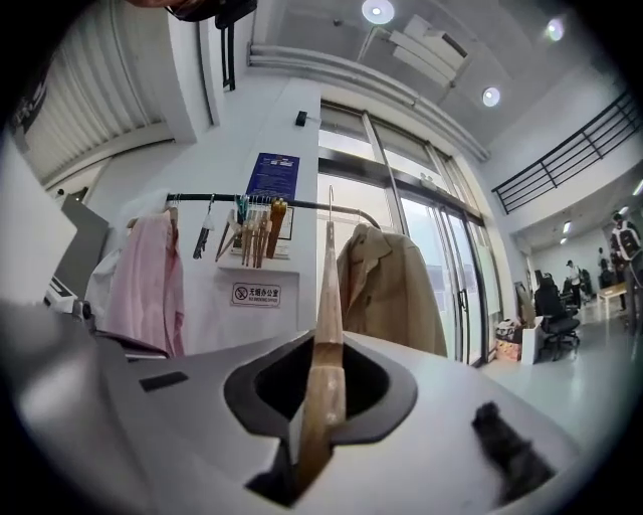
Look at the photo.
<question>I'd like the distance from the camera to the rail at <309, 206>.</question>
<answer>565 millimeters</answer>
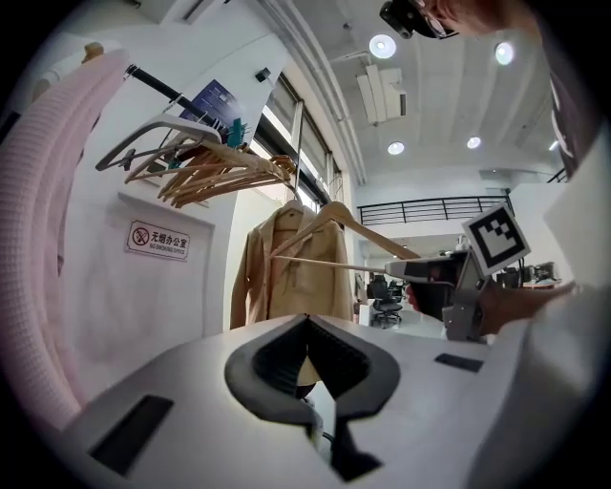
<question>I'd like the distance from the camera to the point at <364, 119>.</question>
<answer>3137 millimeters</answer>
